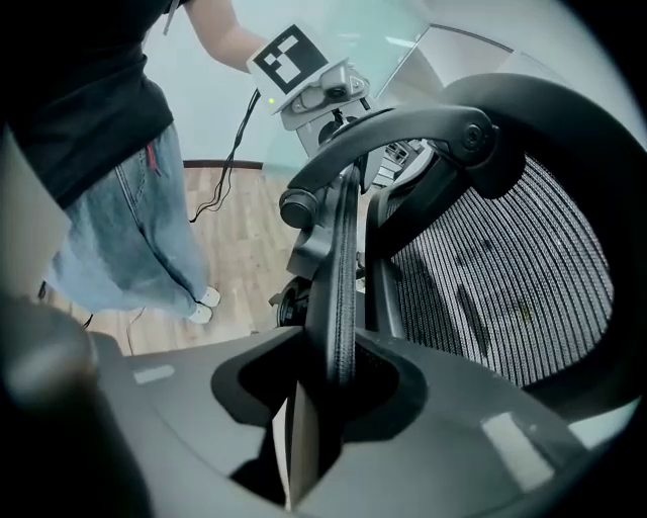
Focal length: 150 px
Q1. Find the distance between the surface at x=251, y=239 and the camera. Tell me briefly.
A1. Relative to the camera, the surface at x=251, y=239 sits at a depth of 1118 mm.

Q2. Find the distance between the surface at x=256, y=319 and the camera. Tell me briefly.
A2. Relative to the camera, the surface at x=256, y=319 sits at a depth of 879 mm.

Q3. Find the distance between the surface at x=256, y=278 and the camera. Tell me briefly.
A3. Relative to the camera, the surface at x=256, y=278 sits at a depth of 1001 mm.

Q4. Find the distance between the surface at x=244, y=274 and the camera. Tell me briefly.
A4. Relative to the camera, the surface at x=244, y=274 sits at a depth of 974 mm.

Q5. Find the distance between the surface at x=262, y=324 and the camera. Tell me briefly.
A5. Relative to the camera, the surface at x=262, y=324 sits at a depth of 882 mm.

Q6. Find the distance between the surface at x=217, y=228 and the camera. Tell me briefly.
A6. Relative to the camera, the surface at x=217, y=228 sits at a depth of 1025 mm.

